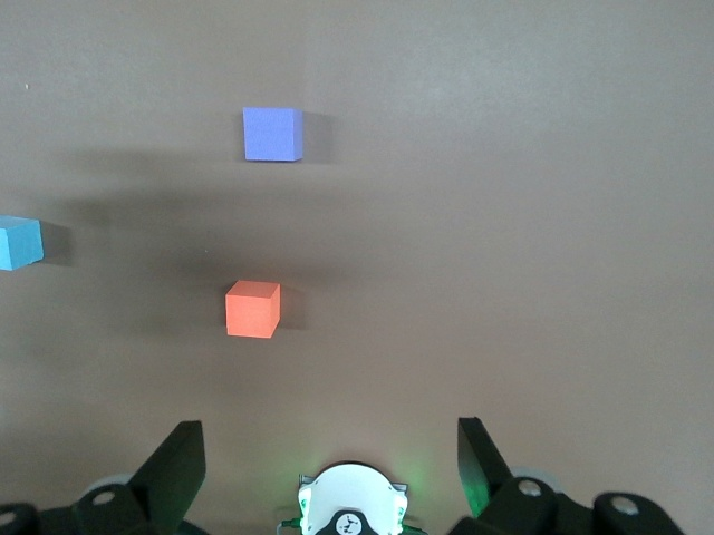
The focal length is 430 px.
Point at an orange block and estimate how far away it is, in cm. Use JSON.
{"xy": [252, 310], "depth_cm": 59.0}
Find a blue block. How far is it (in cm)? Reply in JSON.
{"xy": [19, 243], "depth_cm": 59.0}
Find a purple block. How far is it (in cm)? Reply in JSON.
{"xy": [273, 135], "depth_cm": 51.3}
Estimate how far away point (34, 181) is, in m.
0.611
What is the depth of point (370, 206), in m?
0.593
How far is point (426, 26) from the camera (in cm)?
51.9
